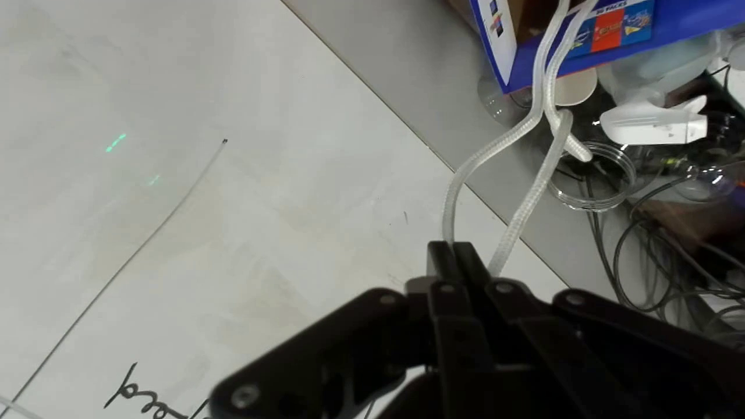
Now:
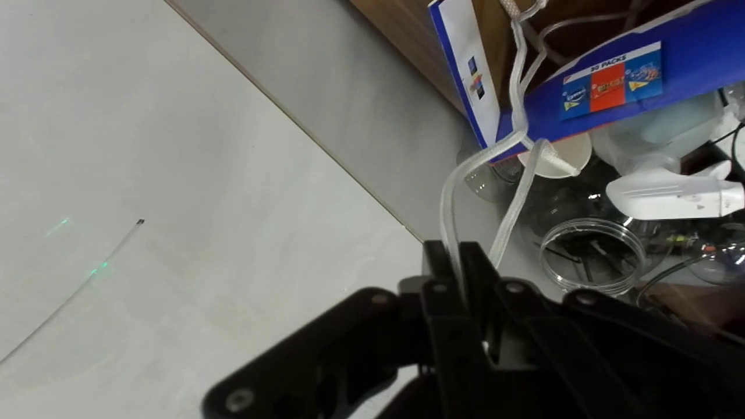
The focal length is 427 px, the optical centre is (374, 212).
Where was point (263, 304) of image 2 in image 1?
[317, 207]
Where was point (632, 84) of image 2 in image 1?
[627, 28]
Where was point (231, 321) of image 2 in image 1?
[296, 219]
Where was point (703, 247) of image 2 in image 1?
[689, 168]
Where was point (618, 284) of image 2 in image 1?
[612, 199]
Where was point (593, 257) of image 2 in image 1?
[595, 176]
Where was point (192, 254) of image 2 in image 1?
[264, 167]
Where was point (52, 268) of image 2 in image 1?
[171, 176]
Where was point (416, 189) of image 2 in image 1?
[439, 114]
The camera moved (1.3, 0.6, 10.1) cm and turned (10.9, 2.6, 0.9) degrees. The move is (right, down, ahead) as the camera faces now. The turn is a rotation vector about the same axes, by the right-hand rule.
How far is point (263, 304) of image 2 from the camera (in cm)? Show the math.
Same point in image 1: (317, 207)
Lens distortion: small
With the camera's turn undone = (317, 207) rotated by (-10.9, -2.6, -0.9) degrees = (297, 290)
Disparity in x = 297 - 263 = 34 px
Pixels from centre = 297 - 374 = -77 px
Depth = (focal length * move right - pixels from centre * move ahead) / disparity = (427 * 1.3 - (-77) * 10.1) / 34 = (555.1 - (-777.7)) / 34 = 1332.8 / 34 = 39.2 cm
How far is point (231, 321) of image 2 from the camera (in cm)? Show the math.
Same point in image 1: (296, 219)
Lens distortion: small
With the camera's turn undone = (296, 219) rotated by (-10.9, -2.6, -0.9) degrees = (275, 303)
Disparity in x = 275 - 231 = 44 px
Pixels from centre = 275 - 374 = -99 px
Depth = (focal length * move right - pixels from centre * move ahead) / disparity = (427 * 1.3 - (-99) * 10.1) / 44 = (555.1 - (-999.9)) / 44 = 1555 / 44 = 35.3 cm
